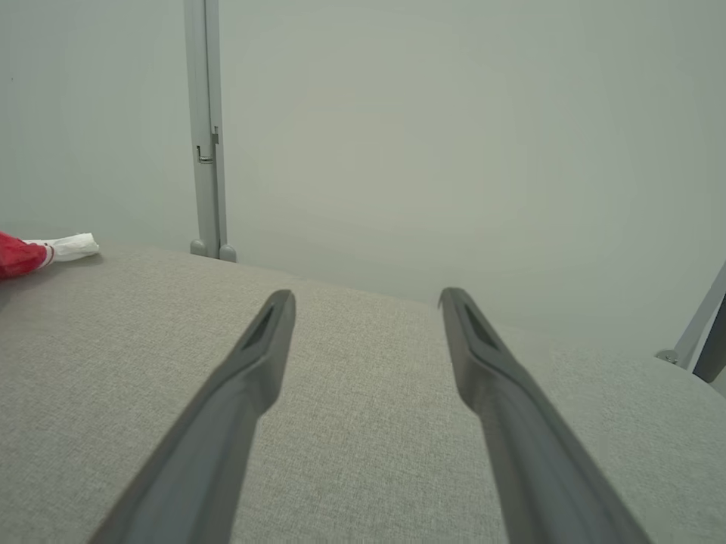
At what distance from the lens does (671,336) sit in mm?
653

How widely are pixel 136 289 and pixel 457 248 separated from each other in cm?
51.3

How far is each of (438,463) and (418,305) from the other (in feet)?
0.712

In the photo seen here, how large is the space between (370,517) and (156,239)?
0.833m

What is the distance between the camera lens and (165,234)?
84.5 centimetres

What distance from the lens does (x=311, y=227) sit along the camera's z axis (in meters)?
0.751

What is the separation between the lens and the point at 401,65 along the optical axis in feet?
1.963

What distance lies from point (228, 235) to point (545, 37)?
673 millimetres

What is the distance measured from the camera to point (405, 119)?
628 millimetres

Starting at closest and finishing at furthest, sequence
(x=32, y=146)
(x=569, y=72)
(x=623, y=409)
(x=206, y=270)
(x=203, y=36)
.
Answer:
1. (x=623, y=409)
2. (x=206, y=270)
3. (x=569, y=72)
4. (x=203, y=36)
5. (x=32, y=146)

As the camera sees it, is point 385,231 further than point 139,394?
Yes

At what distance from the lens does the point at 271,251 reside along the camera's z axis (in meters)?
0.801

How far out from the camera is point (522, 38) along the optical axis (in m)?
0.543

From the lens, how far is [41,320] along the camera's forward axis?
0.318 metres

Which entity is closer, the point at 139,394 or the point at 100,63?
the point at 139,394

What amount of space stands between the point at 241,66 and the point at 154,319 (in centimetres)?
52.3

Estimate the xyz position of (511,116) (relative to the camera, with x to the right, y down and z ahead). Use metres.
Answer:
(0.232, -0.242, 0.586)

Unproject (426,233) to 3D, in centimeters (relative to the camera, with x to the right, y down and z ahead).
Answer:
(11.8, -7.0, 69.5)

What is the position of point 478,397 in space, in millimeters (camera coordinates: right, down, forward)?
(25, 27, 82)

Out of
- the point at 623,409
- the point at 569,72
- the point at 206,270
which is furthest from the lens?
the point at 569,72

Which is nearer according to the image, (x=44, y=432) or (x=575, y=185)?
(x=44, y=432)

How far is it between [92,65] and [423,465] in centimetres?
92.7

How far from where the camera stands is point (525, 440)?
6.5 centimetres
